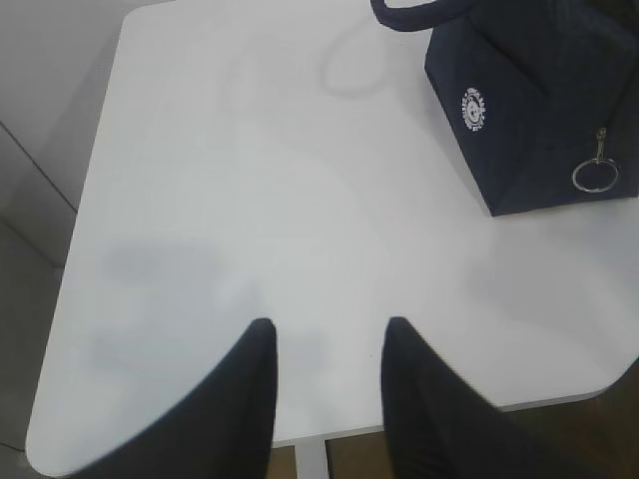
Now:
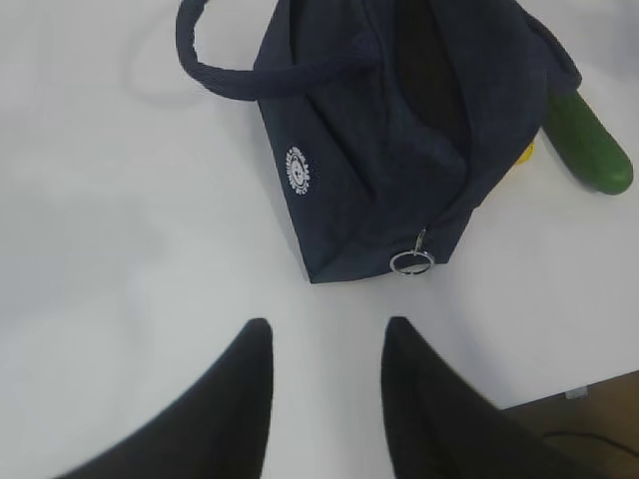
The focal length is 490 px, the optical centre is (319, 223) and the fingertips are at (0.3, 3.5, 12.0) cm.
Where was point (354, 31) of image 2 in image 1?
out of view
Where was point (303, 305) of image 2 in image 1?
[485, 237]
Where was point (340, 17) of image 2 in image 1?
out of view
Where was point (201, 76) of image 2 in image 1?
[389, 18]
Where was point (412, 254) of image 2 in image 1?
[595, 163]
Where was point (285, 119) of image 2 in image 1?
[458, 67]
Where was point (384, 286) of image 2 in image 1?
[569, 220]
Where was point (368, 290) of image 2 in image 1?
[551, 223]
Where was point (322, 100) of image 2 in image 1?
[491, 25]
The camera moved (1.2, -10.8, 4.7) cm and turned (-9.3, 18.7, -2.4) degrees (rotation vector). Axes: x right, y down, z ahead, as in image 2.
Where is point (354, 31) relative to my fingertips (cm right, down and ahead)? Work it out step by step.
Match in image 1: out of view, so can't triangulate
Depth ≈ 25.9 cm
Right of the camera = (x − centre x) × depth ÷ focal length = (354 − 319) × 25.9 ÷ 490 = 1.9 cm
Down from the camera = (y − centre y) × depth ÷ focal length = (31 − 223) × 25.9 ÷ 490 = -10.1 cm
Offset = (right, down, depth) − fingertips = (1.9, -10.1, 25.9) − (0.3, 3.5, 12.0) = (1.6, -13.6, 13.9) cm
If I closed now, would that point be between the fingertips? no
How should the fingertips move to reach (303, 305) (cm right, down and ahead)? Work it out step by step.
Match in image 1: (485, 237)
Lens distortion: small
With the camera's turn undone = (485, 237) rotated by (9.3, -18.7, 2.4) degrees = (320, 161)
Disparity in y = 161 − 305 = -144 px
Pixels from centre = 161 − 223 = -62 px
Depth = (focal length × move down − pixels from centre × move ahead) ÷ disparity = (490 × (-10.8) − (-62) × 4.7) ÷ (-144) = (-5292 − (-291.4)) ÷ (-144) = -5000.6 ÷ (-144) = 34.7 cm
Right of the camera = (x − centre x) × depth ÷ focal length = (303 − 319) × 34.7 ÷ 490 = -1.1 cm
Down from the camera = (y − centre y) × depth ÷ focal length = (305 − 223) × 34.7 ÷ 490 = 5.8 cm
Offset = (right, down, depth) − fingertips = (-1.1, 5.8, 34.7) − (0.3, 3.5, 12.0) = (-1.4, 2.3, 22.7) cm
If I closed now, would that point be between the fingertips? no
